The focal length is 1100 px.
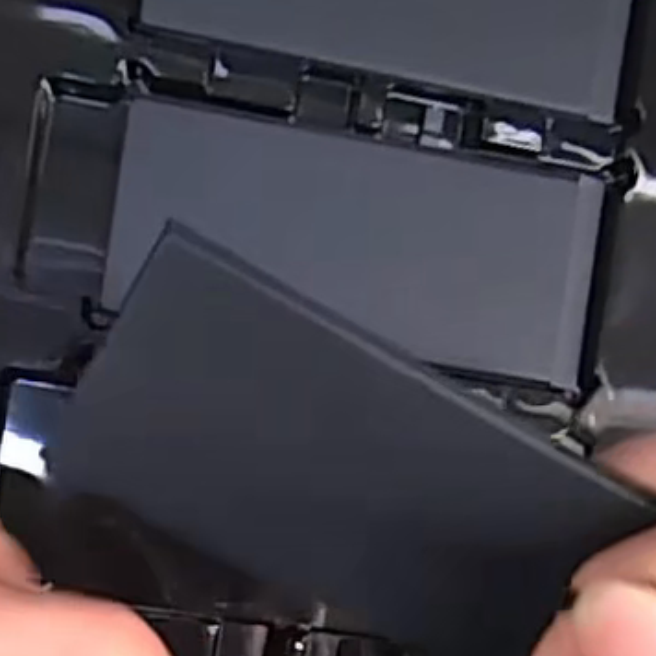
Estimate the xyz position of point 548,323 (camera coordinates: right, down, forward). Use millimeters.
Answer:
(50, -1, 254)

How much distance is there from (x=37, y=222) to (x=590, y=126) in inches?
4.98

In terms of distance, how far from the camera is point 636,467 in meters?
0.172

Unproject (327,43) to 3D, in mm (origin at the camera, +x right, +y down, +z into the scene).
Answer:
(0, -63, 254)

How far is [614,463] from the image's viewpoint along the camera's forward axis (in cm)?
17.4

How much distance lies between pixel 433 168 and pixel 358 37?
34 mm

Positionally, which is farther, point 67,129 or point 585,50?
point 585,50

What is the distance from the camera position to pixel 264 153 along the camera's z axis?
0.248 meters

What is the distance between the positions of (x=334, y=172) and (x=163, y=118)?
4.0cm

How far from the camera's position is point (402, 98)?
257 mm

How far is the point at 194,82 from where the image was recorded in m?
0.246

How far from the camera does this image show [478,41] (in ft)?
0.851

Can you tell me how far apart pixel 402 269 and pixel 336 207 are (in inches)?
0.81

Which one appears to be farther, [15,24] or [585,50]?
[585,50]

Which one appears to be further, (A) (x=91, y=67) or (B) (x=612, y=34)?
(B) (x=612, y=34)

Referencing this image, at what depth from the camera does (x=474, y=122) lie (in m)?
0.259

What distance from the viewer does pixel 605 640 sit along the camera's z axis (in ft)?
0.502

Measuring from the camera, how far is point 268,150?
24.9cm

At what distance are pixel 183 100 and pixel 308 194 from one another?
0.034 metres

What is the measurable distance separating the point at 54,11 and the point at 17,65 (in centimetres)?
1.4

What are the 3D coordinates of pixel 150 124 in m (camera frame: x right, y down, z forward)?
(-0.039, -0.044, 0.242)
